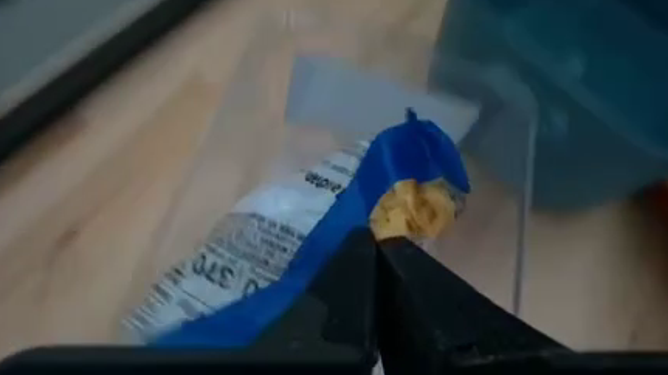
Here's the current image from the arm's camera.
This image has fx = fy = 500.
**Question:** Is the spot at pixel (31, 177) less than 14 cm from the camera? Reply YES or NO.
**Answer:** NO

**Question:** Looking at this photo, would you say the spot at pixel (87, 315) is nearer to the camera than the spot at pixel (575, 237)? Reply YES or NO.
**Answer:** YES

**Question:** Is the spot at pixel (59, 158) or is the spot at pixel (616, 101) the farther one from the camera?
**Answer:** The farther one is the spot at pixel (616, 101).

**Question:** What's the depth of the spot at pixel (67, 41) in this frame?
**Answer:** Its depth is about 35.9 cm.

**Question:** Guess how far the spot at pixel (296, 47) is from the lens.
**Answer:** The spot at pixel (296, 47) sits about 38.8 cm away.

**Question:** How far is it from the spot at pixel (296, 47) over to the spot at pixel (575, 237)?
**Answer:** Best guess: 24.9 cm.

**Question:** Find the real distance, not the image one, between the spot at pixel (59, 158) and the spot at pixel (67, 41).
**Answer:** That's roughly 9.9 cm.

